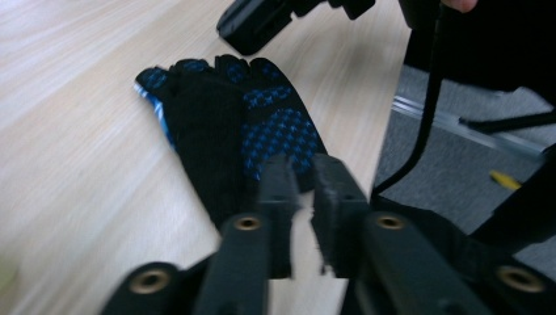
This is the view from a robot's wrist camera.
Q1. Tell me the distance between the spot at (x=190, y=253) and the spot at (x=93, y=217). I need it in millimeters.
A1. 48 mm

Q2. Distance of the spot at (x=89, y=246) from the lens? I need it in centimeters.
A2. 12.3 cm

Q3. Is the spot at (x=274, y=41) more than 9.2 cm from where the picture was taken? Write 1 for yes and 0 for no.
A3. 1

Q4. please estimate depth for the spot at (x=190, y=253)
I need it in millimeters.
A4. 128 mm

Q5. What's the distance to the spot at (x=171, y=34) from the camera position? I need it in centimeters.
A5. 21.3 cm

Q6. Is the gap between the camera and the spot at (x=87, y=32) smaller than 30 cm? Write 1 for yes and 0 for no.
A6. 1

